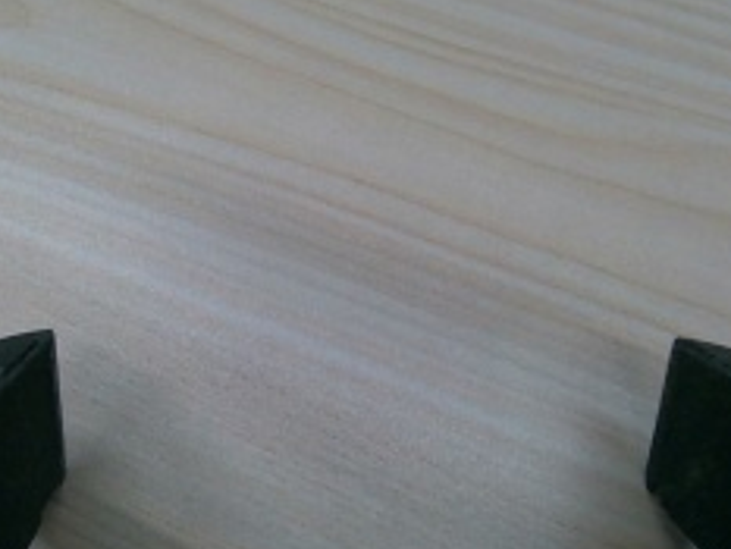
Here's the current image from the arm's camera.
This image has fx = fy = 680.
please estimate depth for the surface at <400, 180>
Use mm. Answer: 129 mm.
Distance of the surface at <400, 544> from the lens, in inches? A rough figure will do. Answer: 4 in.
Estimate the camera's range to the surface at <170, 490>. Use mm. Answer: 95 mm.
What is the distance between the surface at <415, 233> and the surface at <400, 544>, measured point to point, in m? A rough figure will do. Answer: 0.05 m.
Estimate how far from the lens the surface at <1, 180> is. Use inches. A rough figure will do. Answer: 5 in.
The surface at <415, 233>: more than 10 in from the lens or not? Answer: No.
